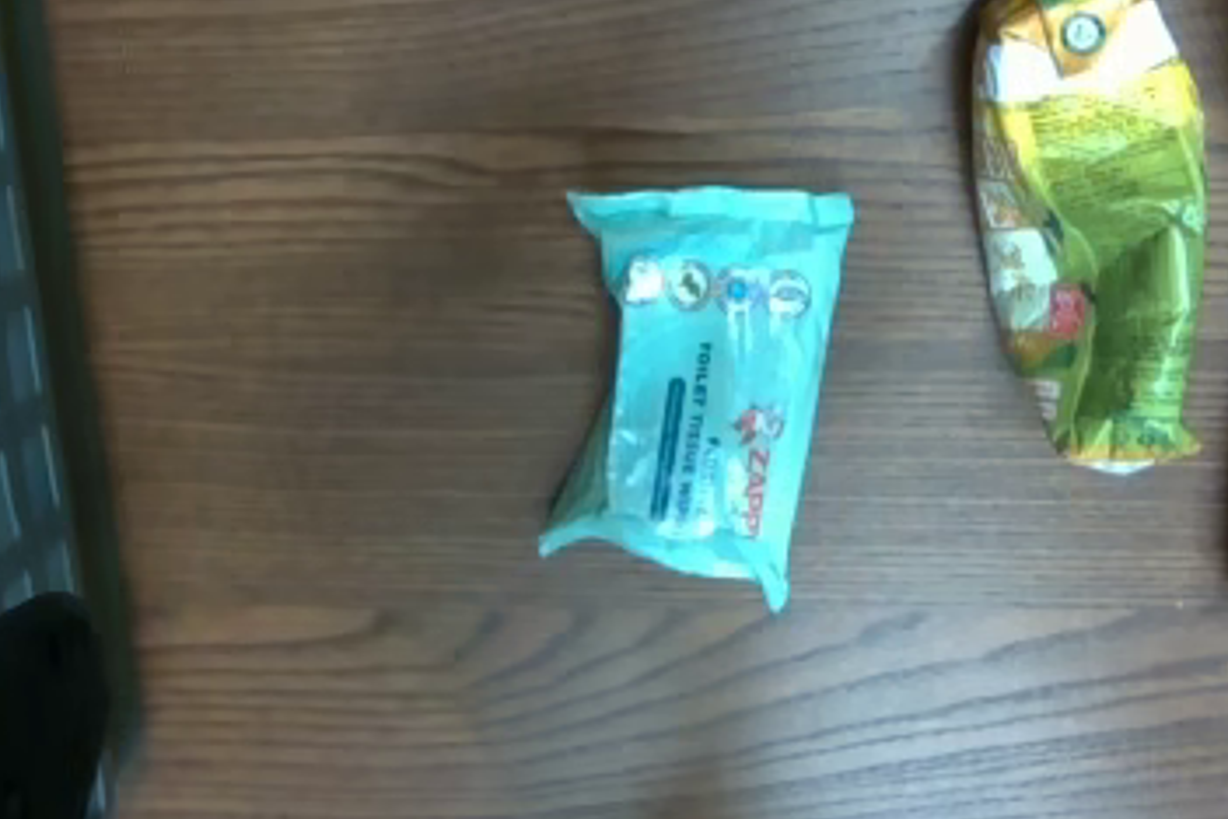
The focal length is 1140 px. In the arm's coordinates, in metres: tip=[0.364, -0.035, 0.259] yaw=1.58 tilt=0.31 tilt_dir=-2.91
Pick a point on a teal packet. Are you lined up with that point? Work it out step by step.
Teal packet: pixel (722, 257)
Spot straight below the gripper: (738, 245)
Offset right in the image ≈ -0.005 m
Offset up in the image ≈ -0.004 m
Image right, in the arm's axes = (cos(yaw), sin(yaw)) = (cos(1.58), sin(1.58)) = (-0.009, 1.000)
Image up, in the arm's axes = (-sin(yaw), cos(yaw)) = (-1.000, -0.009)
Move = offset right × image right + offset up × image up = -0.005 × (-0.009, 1.000) + (-0.004) × (-1.000, -0.009) = (0.004, -0.005) m
Target = tip + move = (0.364, -0.035) + (0.004, -0.005) = (0.368, -0.040) m
Length of the move = √(0.004² + (-0.005)²) = 0.006 m
Lined up (within 0.02 m)? 0.006 < 0.02, so yes
